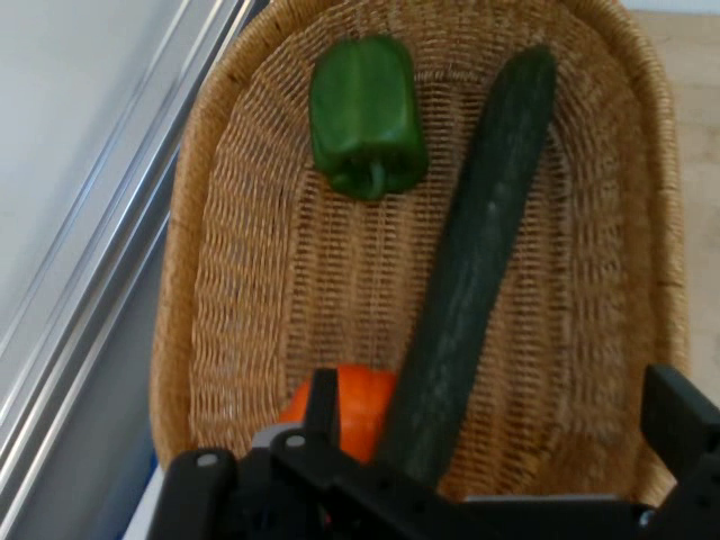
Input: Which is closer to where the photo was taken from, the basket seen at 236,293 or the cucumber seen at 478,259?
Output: cucumber
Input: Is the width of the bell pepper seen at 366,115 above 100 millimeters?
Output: no
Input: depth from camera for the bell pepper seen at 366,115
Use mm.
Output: 373
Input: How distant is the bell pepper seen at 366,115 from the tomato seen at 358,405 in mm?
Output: 156
